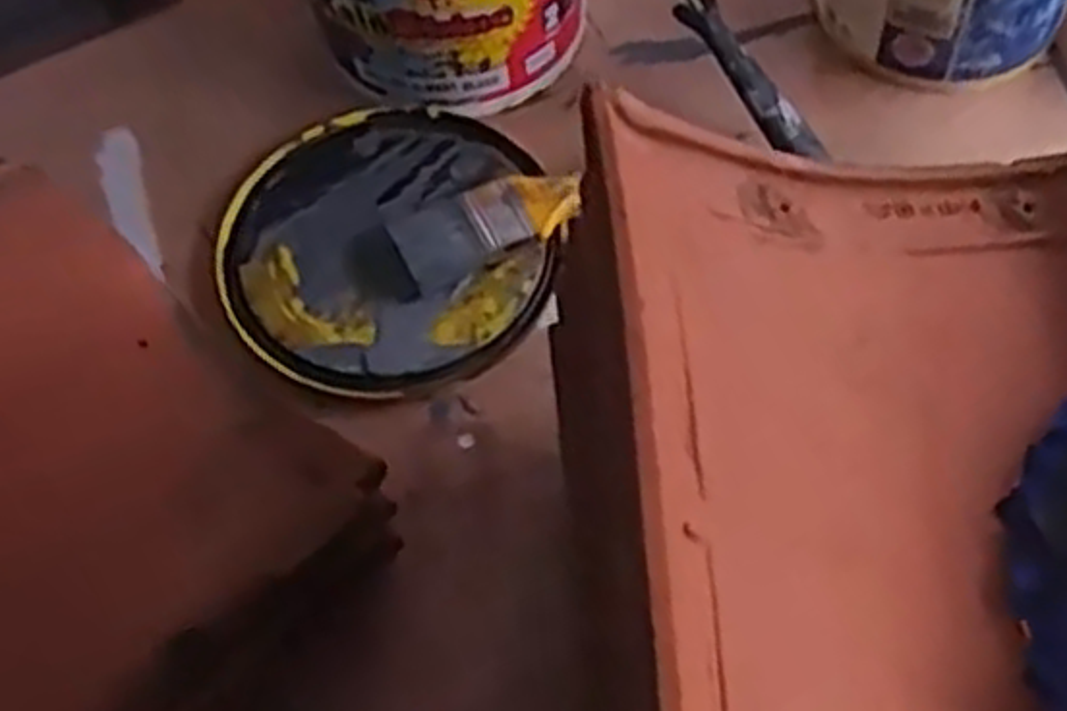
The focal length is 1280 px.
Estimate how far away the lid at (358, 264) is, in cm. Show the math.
Endpoints: (211, 251), (559, 251)
True size ≈ 20.5 cm
Size in pixels = 559 − 211 = 348 px
Depth = focal length × true size / size in pixels = 1280 × 20.5 / 348 = 75.4 cm
